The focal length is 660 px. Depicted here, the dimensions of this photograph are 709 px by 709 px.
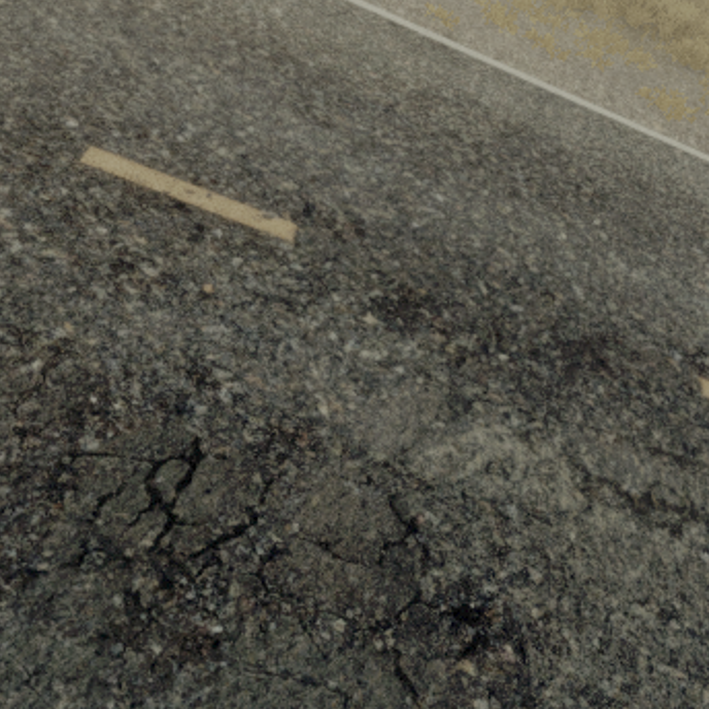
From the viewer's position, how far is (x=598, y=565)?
4192mm

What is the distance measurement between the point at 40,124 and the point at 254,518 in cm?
302

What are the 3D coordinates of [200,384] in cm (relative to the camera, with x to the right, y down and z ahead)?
(-89, 16, 390)

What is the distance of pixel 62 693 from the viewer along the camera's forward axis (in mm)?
3048

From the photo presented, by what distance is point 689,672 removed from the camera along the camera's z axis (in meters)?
4.06

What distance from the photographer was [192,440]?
374 cm

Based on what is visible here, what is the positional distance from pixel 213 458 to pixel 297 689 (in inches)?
48.1

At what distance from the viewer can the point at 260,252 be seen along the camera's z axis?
14.8 feet

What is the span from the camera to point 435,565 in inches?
152

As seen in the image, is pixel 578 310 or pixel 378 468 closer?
pixel 378 468

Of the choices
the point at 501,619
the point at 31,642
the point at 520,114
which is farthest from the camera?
the point at 520,114

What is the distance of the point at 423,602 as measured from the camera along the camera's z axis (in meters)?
3.74

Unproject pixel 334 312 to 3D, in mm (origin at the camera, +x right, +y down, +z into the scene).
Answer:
(-130, -302, 4467)

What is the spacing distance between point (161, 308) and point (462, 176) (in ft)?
9.79

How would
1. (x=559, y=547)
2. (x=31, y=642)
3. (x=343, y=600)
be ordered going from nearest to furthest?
1. (x=31, y=642)
2. (x=343, y=600)
3. (x=559, y=547)

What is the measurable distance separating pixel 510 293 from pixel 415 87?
2469 mm

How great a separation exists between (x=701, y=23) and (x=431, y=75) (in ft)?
20.5

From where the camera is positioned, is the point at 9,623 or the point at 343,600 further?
the point at 343,600

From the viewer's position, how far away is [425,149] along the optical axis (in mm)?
5716

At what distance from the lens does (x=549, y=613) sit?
3.95m

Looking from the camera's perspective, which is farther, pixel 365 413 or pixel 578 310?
pixel 578 310

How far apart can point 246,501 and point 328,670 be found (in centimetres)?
93

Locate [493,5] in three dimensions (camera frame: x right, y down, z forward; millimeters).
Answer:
(1760, -4430, 7963)
